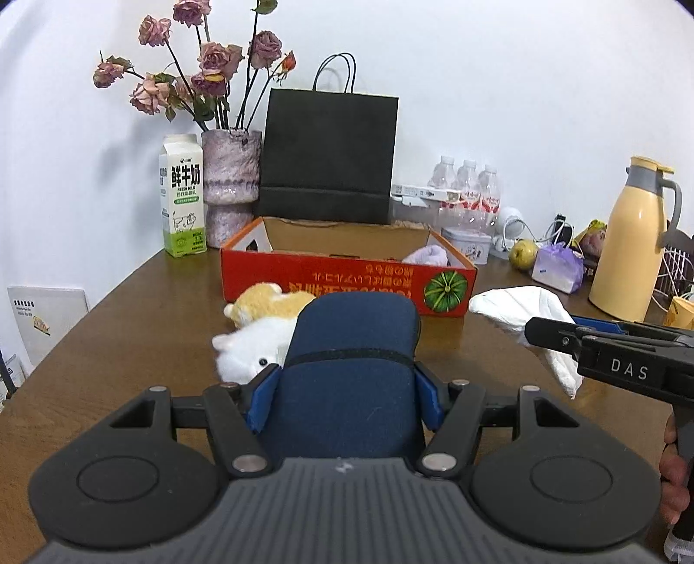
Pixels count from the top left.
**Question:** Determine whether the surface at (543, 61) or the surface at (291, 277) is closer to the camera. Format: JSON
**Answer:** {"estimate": "surface at (291, 277)"}

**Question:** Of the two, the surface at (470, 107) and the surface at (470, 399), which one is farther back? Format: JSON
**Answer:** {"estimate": "surface at (470, 107)"}

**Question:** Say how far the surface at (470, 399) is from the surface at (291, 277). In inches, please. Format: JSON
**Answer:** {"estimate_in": 12.6}

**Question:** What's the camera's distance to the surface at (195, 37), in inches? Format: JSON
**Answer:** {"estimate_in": 20.5}

